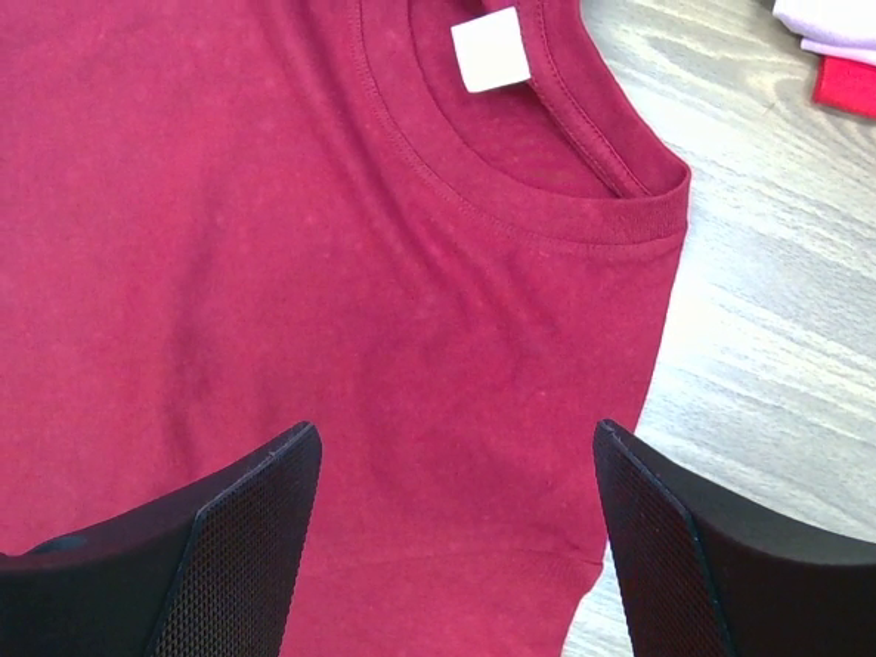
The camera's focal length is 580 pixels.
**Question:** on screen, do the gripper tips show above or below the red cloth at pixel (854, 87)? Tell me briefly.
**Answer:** The gripper tips appear below the red cloth at pixel (854, 87) in the picture.

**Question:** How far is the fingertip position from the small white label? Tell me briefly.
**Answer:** Around 15.5cm to the small white label.

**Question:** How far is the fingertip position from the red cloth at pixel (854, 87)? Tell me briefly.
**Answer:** Around 22.2cm to the red cloth at pixel (854, 87).

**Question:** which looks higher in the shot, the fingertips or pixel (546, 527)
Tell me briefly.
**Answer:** In the shot, the fingertips appear higher than pixel (546, 527).

